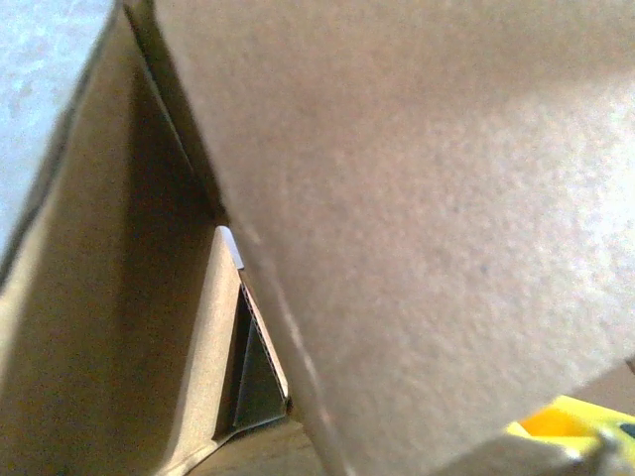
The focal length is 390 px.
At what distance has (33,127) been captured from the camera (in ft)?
0.69

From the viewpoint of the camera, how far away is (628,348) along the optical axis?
31 mm

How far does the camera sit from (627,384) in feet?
0.56

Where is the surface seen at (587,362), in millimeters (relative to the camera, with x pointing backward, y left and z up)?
(-31, -23, -10)

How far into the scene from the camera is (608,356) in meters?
0.03

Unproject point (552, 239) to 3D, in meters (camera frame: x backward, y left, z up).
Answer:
(-0.037, -0.023, 0.000)

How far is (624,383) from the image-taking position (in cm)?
17.1

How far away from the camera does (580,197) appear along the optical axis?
0.04m

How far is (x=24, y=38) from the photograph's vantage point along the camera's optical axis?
0.764 feet

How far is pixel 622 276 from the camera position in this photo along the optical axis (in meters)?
0.03

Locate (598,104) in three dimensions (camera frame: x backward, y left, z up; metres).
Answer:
(-0.045, -0.033, 0.016)

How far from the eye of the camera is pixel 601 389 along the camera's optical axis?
171 mm
